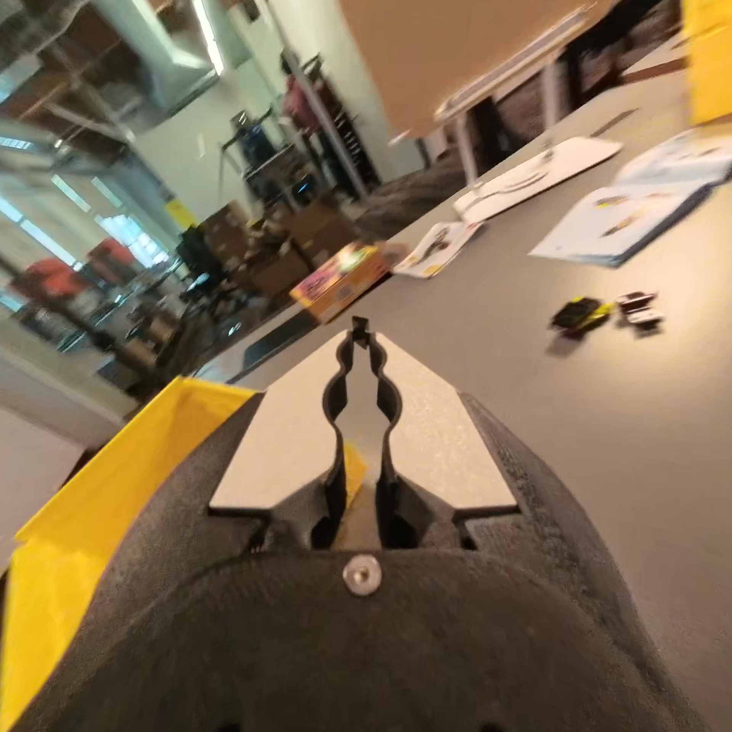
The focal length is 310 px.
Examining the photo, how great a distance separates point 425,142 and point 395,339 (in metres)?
4.317

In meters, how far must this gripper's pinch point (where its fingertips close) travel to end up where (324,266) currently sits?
0.499

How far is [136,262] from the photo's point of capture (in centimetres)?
444.3

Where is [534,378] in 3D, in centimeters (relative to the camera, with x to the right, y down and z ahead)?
(14.2, 1.0, 25.9)

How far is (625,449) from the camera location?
19.2 cm

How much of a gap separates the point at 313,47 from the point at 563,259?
16.648 feet

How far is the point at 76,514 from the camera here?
1.089 feet

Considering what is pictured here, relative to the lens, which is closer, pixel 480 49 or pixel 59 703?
pixel 59 703

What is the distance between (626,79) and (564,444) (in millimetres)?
867

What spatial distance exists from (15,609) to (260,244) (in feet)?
9.302

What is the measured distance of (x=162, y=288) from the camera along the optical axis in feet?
15.880

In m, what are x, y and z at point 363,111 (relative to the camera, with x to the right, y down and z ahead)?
(-0.037, -3.265, 3.946)

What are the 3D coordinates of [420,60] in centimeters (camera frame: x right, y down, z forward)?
(7.7, -43.3, 43.4)

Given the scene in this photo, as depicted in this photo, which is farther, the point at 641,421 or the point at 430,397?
the point at 641,421

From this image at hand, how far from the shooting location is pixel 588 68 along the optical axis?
2.470m

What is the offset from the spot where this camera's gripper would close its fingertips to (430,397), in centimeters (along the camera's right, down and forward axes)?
(1.9, 2.5, -5.8)

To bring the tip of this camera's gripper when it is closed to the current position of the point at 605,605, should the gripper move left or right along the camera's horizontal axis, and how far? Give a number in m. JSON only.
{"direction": "right", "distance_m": 0.039}

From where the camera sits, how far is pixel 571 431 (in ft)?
0.705

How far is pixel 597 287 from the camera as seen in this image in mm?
292

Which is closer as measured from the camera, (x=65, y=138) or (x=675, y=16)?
(x=675, y=16)

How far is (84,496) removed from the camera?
33.7 centimetres

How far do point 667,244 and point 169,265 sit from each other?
19.537ft

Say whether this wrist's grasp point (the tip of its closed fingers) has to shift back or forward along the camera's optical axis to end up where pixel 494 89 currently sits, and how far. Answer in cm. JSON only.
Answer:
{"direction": "forward", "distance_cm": 29.2}

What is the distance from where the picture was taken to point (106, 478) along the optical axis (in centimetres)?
35.0

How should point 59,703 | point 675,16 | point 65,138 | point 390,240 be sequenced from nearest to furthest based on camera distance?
1. point 59,703
2. point 390,240
3. point 675,16
4. point 65,138

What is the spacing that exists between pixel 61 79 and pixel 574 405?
21.848 feet

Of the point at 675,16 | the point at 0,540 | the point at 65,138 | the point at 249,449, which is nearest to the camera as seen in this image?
the point at 249,449
